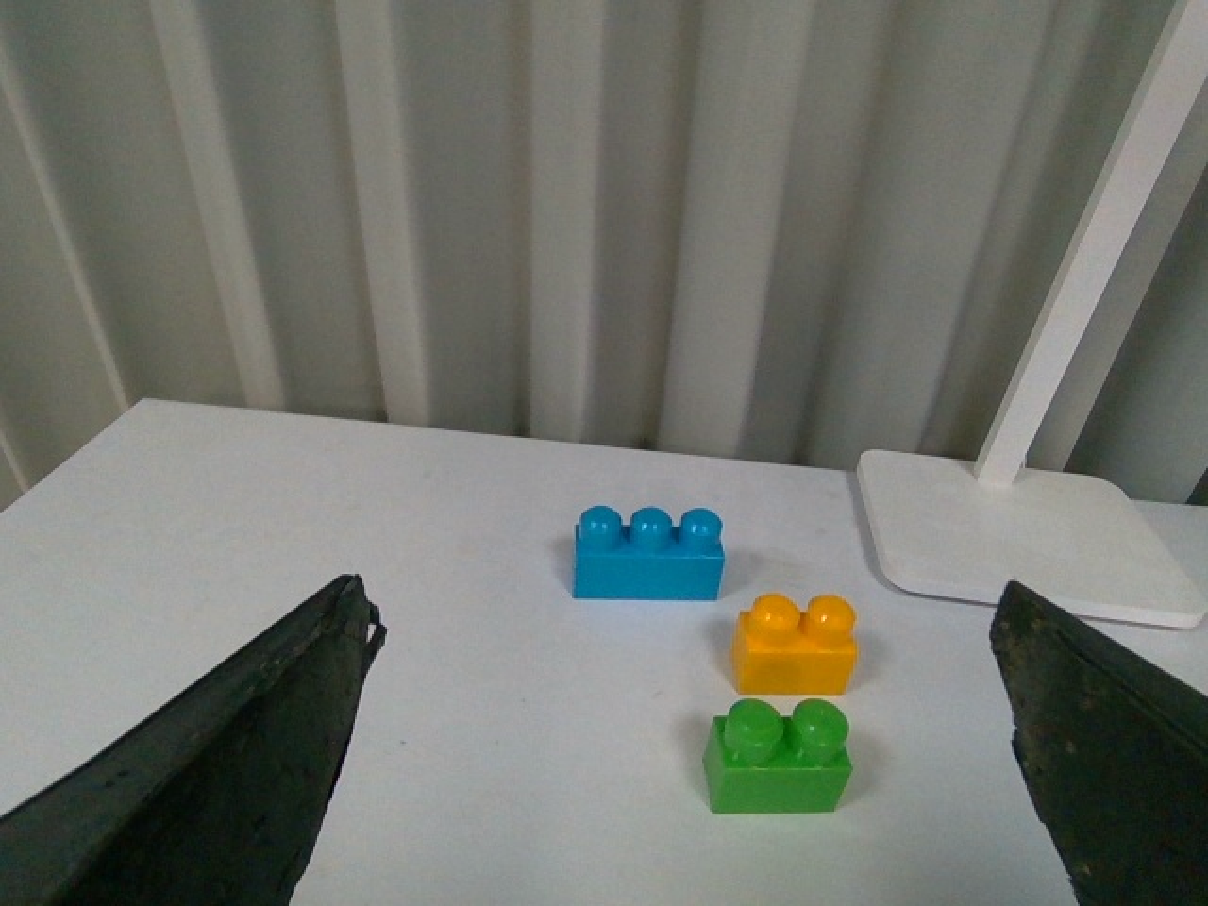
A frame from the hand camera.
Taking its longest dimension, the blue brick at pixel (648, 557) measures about four inches.
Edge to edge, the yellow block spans three inches.
